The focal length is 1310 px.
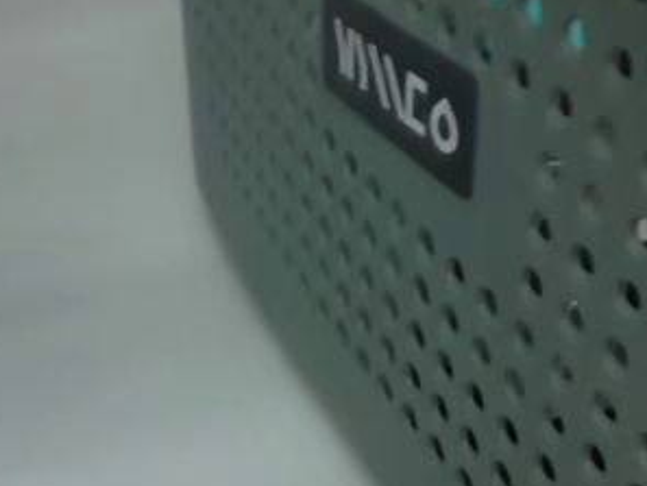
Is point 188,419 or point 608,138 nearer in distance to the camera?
point 608,138

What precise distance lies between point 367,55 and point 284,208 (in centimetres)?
7.0

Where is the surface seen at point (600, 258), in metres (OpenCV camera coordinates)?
(0.038, 0.002, 0.183)

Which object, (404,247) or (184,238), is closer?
(404,247)

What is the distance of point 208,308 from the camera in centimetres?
34.7

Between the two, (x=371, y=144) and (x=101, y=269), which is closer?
(x=371, y=144)

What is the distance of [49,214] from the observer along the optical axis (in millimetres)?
386

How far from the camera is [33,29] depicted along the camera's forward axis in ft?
1.609

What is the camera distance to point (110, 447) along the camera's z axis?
303 millimetres

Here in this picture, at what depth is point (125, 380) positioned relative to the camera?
12.75 inches

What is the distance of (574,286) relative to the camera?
19.1 centimetres

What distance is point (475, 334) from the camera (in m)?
0.220

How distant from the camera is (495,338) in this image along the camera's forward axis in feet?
0.707

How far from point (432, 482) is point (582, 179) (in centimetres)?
9.2

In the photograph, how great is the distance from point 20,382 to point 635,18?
0.673 feet

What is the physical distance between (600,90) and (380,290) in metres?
0.087

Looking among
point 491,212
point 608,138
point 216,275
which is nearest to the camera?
point 608,138

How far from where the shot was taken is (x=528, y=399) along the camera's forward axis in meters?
0.211

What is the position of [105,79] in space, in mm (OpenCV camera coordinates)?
(-75, -56, 456)

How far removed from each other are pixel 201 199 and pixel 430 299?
6.71 inches

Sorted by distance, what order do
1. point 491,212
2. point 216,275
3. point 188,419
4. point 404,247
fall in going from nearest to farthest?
1. point 491,212
2. point 404,247
3. point 188,419
4. point 216,275

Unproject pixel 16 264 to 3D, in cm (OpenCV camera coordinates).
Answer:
(-8.6, 0.6, 36.5)
